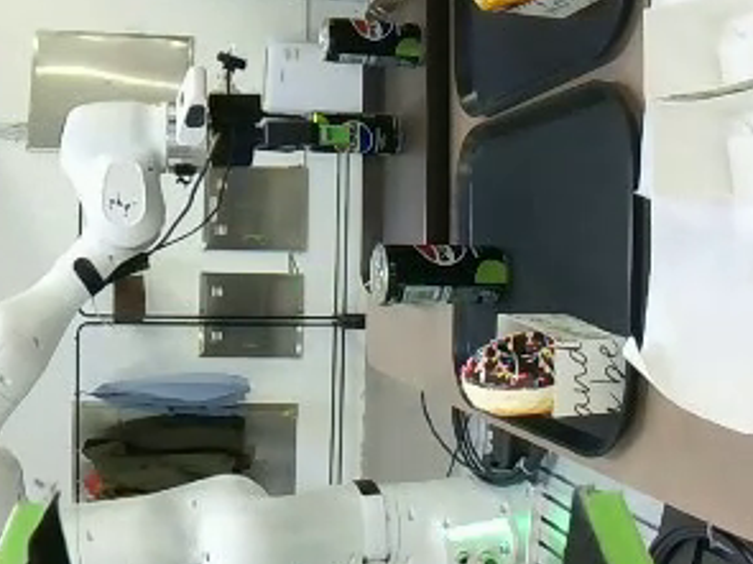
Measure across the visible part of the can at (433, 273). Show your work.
Real size ≈ 12.5 cm
Opposite edges: (368, 273), (509, 273)
Size in pixels = 509 − 368 = 141 px
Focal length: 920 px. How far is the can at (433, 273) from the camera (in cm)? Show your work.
Distance = focal length × real size ÷ size in pixels = 920 × 12.5 ÷ 141 = 81.6 cm
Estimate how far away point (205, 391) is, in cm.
402.8
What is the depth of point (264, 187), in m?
4.11
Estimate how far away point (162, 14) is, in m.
4.32
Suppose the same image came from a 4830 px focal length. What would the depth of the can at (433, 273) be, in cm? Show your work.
Distance = focal length × real size ÷ size in pixels = 4830 × 12.5 ÷ 141 = 428.2 cm
